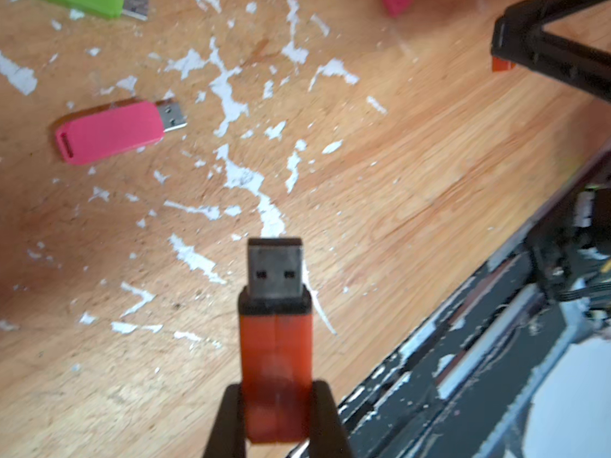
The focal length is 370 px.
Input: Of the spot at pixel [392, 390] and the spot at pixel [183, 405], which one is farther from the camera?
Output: Of the spot at pixel [183, 405] and the spot at pixel [392, 390], the one with the larger depth is the spot at pixel [392, 390].
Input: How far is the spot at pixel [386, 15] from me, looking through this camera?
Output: The spot at pixel [386, 15] has a depth from the camera of 25 cm.
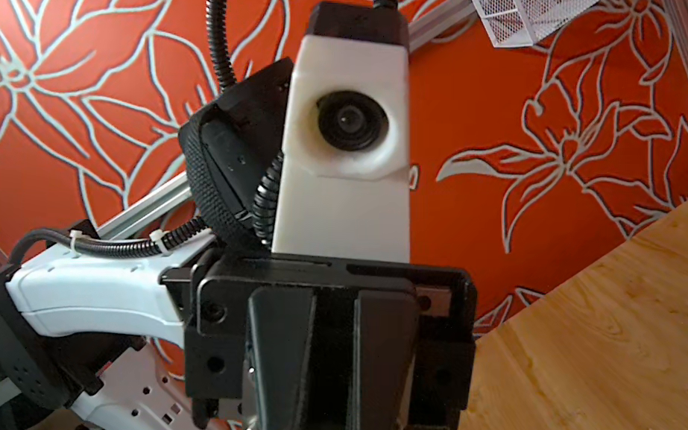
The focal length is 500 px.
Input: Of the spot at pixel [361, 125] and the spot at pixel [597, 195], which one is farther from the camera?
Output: Of the spot at pixel [597, 195] and the spot at pixel [361, 125], the one with the larger depth is the spot at pixel [597, 195].
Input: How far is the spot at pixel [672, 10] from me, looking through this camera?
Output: The spot at pixel [672, 10] has a depth from the camera of 70 cm.
